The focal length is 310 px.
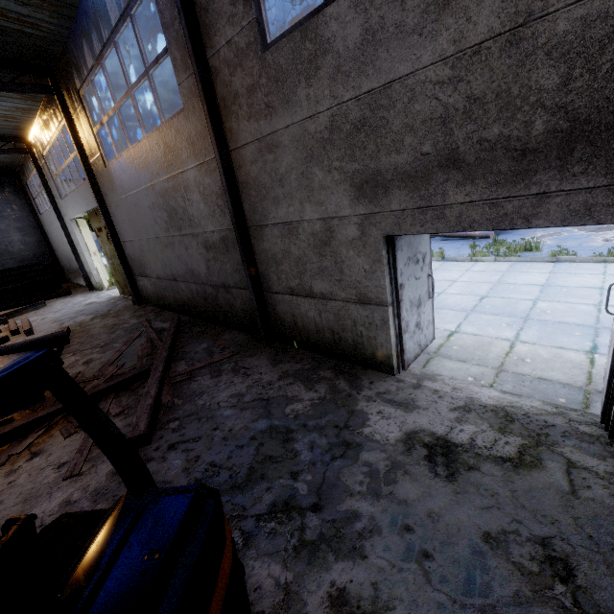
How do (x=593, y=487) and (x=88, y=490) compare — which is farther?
(x=88, y=490)

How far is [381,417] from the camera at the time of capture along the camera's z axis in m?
4.03

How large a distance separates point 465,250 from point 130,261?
12.5 metres

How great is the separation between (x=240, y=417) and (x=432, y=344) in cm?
362

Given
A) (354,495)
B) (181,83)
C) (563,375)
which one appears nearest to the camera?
(354,495)

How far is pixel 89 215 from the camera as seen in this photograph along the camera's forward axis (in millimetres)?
13625

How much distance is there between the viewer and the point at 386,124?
3514mm

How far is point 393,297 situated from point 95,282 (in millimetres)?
17907

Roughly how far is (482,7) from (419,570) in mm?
4681

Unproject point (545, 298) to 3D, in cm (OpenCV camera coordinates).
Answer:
(513, -18, 661)

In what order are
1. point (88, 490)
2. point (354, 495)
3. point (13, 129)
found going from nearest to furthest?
point (354, 495) → point (88, 490) → point (13, 129)

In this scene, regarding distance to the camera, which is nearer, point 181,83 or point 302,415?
point 302,415

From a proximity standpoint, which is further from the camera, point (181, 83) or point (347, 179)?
point (181, 83)

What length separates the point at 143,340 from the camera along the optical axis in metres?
8.41

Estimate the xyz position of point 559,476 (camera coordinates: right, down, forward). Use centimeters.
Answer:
(239, 160, 290)

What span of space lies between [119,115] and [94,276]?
11.4 meters

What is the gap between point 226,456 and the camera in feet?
12.8

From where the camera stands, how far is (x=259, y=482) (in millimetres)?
3441

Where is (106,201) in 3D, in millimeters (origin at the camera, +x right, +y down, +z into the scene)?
(-7125, -3724, 10883)

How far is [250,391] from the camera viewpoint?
16.9 ft

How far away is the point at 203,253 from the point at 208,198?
1493 millimetres

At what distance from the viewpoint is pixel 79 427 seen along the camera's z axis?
16.3ft

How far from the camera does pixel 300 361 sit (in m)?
5.79
